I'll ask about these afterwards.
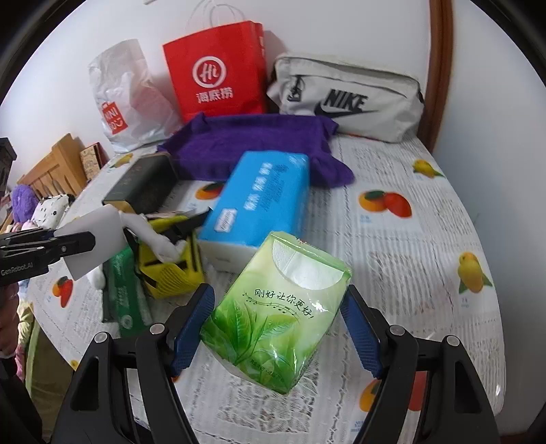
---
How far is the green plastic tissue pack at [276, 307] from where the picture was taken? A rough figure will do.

roughly 10 cm

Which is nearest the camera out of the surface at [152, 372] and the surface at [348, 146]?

the surface at [152, 372]

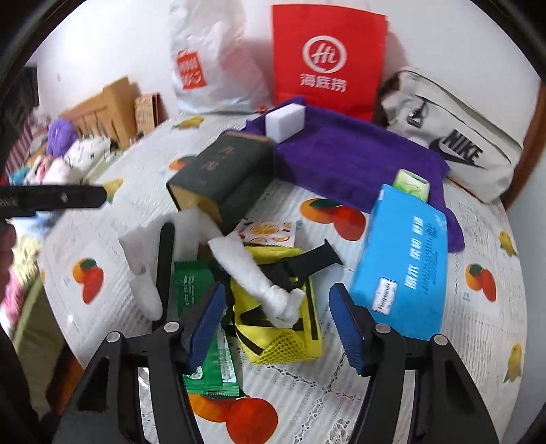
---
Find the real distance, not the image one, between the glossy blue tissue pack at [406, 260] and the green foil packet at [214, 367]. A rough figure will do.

roughly 19 cm

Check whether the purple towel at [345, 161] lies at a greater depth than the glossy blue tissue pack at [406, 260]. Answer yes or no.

yes

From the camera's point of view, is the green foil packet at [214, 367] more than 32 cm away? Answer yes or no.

no

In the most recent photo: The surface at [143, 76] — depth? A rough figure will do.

roughly 55 cm

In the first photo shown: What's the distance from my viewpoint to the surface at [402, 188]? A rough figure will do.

roughly 29 cm

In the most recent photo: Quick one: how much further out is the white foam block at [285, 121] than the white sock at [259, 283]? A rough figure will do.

roughly 18 cm

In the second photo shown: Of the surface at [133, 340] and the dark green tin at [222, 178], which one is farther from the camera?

the dark green tin at [222, 178]

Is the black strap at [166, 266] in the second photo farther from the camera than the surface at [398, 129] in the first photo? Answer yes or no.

no

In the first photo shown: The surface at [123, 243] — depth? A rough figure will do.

roughly 18 cm

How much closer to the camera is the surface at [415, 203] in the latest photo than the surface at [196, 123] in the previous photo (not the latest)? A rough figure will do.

26 cm

